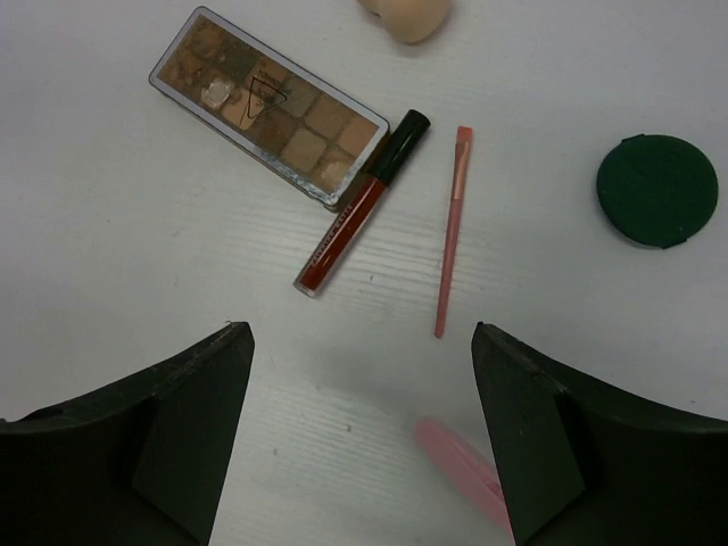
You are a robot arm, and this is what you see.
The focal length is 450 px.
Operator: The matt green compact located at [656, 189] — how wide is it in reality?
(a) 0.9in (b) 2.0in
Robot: (b)
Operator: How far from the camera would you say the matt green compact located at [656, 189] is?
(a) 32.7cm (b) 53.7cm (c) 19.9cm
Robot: (c)
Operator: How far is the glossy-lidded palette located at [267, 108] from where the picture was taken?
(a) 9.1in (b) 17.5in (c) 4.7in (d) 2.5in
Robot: (a)
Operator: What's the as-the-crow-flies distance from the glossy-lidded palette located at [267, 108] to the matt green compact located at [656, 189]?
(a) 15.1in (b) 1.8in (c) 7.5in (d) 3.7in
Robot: (c)
